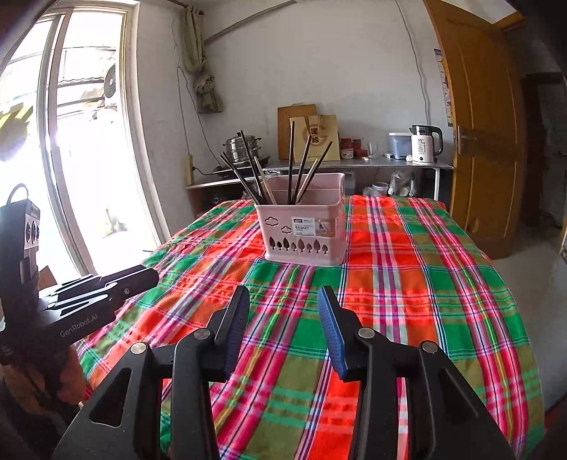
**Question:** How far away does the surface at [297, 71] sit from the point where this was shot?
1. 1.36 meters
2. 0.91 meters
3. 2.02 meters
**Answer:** 1. 1.36 meters

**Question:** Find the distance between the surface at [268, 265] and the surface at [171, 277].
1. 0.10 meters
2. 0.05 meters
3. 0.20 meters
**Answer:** 3. 0.20 meters

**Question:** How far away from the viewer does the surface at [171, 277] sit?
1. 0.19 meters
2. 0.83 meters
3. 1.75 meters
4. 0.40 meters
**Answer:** 4. 0.40 meters

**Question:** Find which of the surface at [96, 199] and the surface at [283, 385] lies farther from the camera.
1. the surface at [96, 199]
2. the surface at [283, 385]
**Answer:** 1. the surface at [96, 199]

